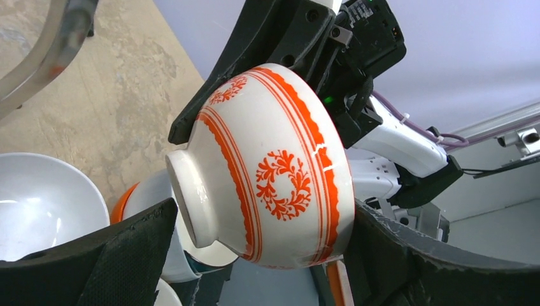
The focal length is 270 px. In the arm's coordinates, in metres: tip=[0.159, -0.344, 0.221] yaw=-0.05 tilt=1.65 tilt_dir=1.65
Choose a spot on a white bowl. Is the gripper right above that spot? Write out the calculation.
White bowl: pixel (53, 207)
Spot straight below the gripper: (27, 292)
Gap right in the picture ≈ -0.029 m (measured in the arm's xy plane; from this camera angle, the point appears right of the landing spot)
Gap up in the picture ≈ 0.058 m
Picture right, in the arm's axes = (cos(yaw), sin(yaw)) = (cos(-0.05), sin(-0.05)) = (0.999, -0.050)
Picture up, in the arm's axes = (-sin(yaw), cos(yaw)) = (0.050, 0.999)
Move = gap right · picture right + gap up · picture up = -0.029 · (0.999, -0.050) + 0.058 · (0.050, 0.999) = (-0.026, 0.059) m
New position = tip + move = (0.159, -0.344) + (-0.026, 0.059) = (0.133, -0.285) m
Distance to move = √((-0.026)² + 0.059²) = 0.064 m
Lined up (within 0.02 m)? 0.064 ≥ 0.02, so no
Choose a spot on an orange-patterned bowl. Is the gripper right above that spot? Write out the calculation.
Orange-patterned bowl: pixel (259, 172)
Spot straight below the gripper: (27, 292)
Gap right in the picture ≈ -0.035 m (measured in the arm's xy plane; from this camera angle, the point appears right of the landing spot)
Gap up in the picture ≈ -0.022 m (measured in the arm's xy plane; from this camera angle, the point appears above the landing spot)
Picture right, in the arm's axes = (cos(yaw), sin(yaw)) = (cos(-0.05), sin(-0.05)) = (0.999, -0.050)
Picture up, in the arm's axes = (-sin(yaw), cos(yaw)) = (0.050, 0.999)
Move = gap right · picture right + gap up · picture up = -0.035 · (0.999, -0.050) + (-0.022) · (0.050, 0.999) = (-0.036, -0.020) m
New position = tip + move = (0.159, -0.344) + (-0.036, -0.020) = (0.123, -0.364) m
Distance to move = √((-0.036)² + (-0.020)²) = 0.041 m
Lined up (within 0.02 m)? 0.041 ≥ 0.02, so no
